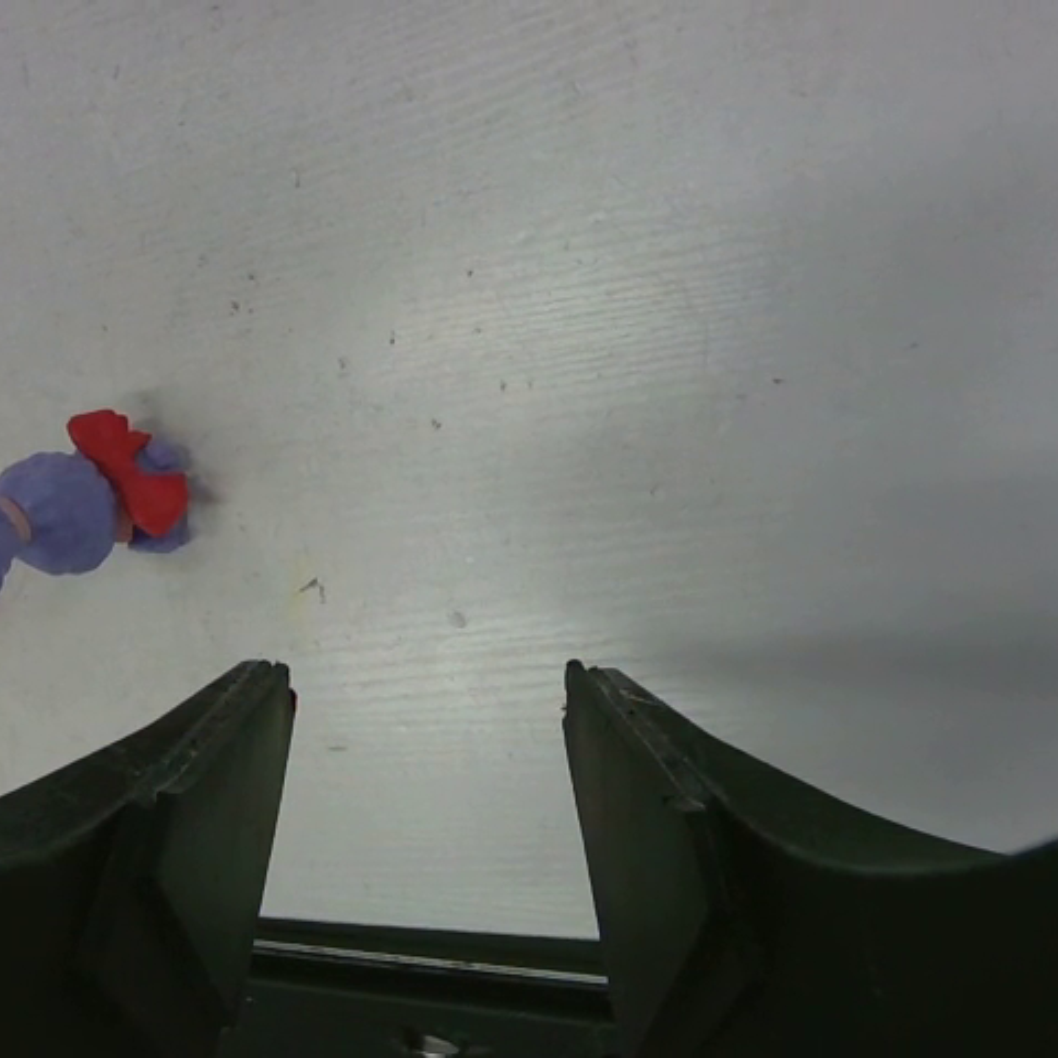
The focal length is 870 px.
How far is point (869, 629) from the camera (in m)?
0.204
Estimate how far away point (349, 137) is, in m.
0.234
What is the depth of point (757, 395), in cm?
20.6
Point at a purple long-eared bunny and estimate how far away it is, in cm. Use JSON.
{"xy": [60, 508], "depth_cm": 22.6}
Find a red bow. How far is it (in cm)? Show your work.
Pixel: (153, 497)
Edges: (93, 413), (175, 522)
Span in the image = √((175 - 93)² + (522 - 413)²) = 136 px
Physical span ≈ 4.0 cm
Distance from the camera = focal length × physical span / span in the image = 870 × 4.0 / 136 = 25.6 cm
